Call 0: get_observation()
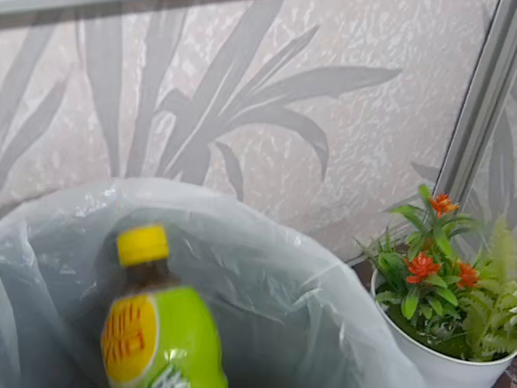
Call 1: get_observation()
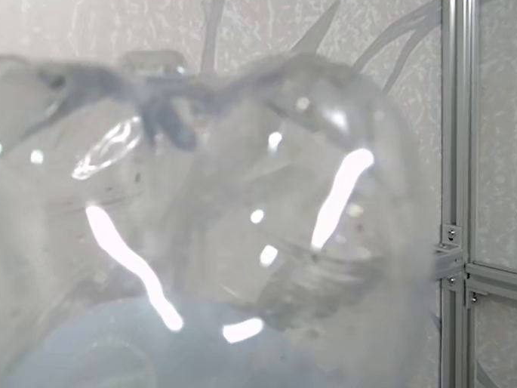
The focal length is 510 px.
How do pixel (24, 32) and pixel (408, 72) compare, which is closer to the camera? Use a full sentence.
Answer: Between pixel (408, 72) and pixel (24, 32), the nearer to the camera turns out to be pixel (24, 32).
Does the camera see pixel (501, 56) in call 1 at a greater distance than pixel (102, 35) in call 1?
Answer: yes
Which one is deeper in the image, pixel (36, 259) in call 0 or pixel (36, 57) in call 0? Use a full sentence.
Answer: Of pixel (36, 57) in call 0 and pixel (36, 259) in call 0, the more remote from the camera is pixel (36, 57) in call 0.
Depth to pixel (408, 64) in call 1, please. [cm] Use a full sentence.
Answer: Seen from the camera, pixel (408, 64) in call 1 lies at a depth of 72.3 centimetres.
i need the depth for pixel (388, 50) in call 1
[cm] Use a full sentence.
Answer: The estimated depth of pixel (388, 50) in call 1 from the camera is 69.8 centimetres.
